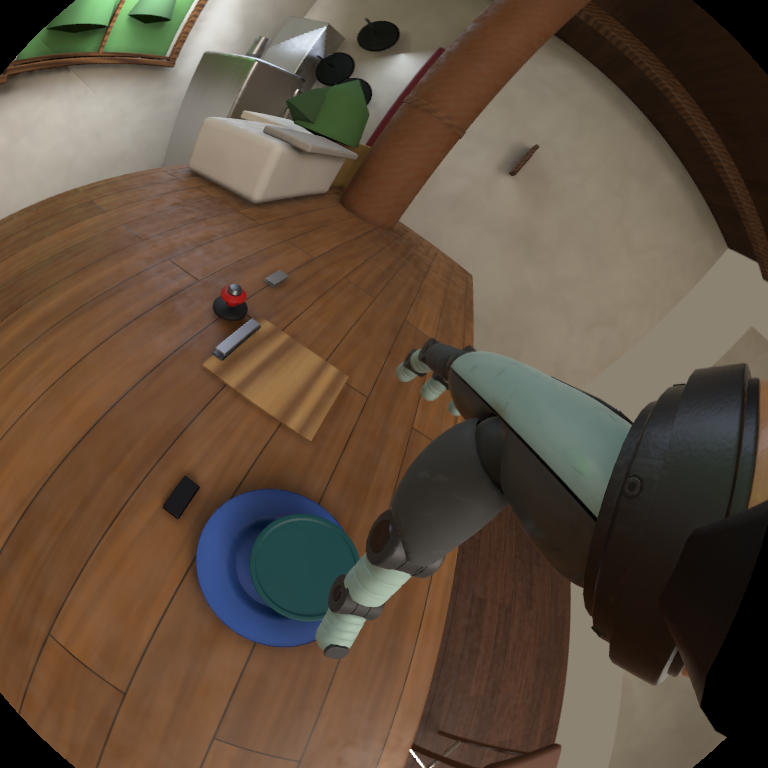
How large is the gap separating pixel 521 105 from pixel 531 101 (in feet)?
0.36

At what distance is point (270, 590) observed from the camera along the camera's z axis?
21.7 centimetres

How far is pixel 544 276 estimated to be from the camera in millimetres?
2497

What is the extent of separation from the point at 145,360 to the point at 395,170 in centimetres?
114.2

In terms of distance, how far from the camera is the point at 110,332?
1.013ft

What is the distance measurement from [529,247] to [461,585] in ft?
9.19

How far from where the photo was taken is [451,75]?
67.6 centimetres

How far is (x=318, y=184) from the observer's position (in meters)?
1.01

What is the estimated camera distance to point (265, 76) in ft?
3.83

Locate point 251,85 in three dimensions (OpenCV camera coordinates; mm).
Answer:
(-922, -2077, 1157)

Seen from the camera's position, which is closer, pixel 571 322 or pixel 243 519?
pixel 243 519

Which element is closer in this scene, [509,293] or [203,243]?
[203,243]

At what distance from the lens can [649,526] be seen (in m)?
0.03

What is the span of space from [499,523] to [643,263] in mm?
2864

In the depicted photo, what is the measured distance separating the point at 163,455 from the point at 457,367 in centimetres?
35.1

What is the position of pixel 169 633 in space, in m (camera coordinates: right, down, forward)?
(-0.217, 0.253, 0.166)

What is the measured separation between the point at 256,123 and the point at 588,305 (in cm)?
315.0

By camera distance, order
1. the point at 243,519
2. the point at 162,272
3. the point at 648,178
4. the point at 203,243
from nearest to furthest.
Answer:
the point at 243,519 → the point at 162,272 → the point at 203,243 → the point at 648,178

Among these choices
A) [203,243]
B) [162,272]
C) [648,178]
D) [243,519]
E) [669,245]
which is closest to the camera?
[243,519]

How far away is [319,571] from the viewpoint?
0.25 meters

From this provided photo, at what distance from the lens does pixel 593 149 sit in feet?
5.19

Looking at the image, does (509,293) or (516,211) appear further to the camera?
(509,293)

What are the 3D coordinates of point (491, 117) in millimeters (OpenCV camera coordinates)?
(937, -2324, 1725)
